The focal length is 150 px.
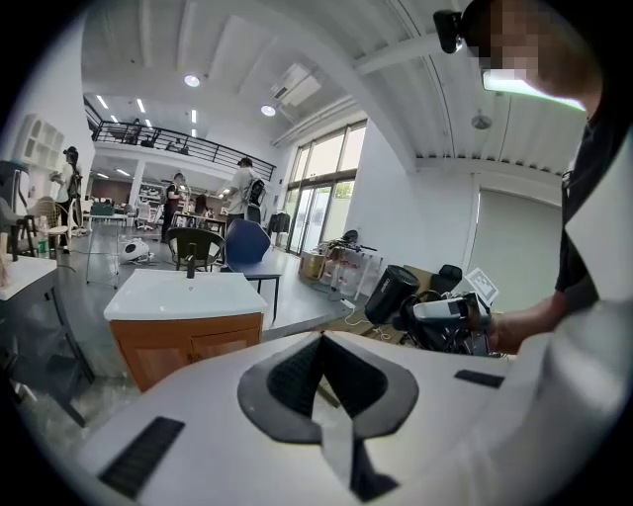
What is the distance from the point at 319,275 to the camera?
2954 millimetres

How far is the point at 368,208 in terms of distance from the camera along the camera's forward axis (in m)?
2.894

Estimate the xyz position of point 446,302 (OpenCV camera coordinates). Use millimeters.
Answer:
(183, 70, 170)

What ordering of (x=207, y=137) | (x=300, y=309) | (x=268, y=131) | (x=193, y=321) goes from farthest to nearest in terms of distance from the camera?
1. (x=268, y=131)
2. (x=207, y=137)
3. (x=300, y=309)
4. (x=193, y=321)

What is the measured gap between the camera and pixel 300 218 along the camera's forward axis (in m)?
5.042

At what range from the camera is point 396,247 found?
8.065ft

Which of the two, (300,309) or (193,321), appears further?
(300,309)

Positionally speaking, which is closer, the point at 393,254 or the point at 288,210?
the point at 393,254

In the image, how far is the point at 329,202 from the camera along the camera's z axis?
4.107 metres

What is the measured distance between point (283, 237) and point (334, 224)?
95.18 inches

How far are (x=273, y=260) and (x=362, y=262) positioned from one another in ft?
7.103

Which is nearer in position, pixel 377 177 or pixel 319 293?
pixel 319 293

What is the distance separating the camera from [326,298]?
2.064m

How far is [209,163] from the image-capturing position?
175.47 inches

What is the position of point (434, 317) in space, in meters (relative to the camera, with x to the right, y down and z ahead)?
(0.154, 0.085, 0.162)

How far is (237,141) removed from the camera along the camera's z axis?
15.926 ft

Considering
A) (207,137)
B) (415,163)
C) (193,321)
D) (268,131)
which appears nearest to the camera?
(193,321)

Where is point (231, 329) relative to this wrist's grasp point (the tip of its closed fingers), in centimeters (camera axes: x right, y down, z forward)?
(-34.9, 24.2, 39.1)

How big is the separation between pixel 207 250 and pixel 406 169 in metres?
3.090

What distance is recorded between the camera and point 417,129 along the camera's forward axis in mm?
1496

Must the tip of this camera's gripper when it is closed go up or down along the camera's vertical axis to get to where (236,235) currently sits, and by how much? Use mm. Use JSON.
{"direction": "up", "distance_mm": 224}

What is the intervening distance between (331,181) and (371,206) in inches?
71.10

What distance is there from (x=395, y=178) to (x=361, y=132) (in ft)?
7.415

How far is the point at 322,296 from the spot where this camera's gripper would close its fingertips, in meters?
2.096

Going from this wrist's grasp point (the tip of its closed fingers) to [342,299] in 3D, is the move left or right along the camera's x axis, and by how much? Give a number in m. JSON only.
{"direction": "right", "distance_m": 0.331}

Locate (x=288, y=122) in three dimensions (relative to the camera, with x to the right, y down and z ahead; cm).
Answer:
(-136.7, -591.7, 530.1)

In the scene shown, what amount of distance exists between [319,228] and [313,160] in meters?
2.718
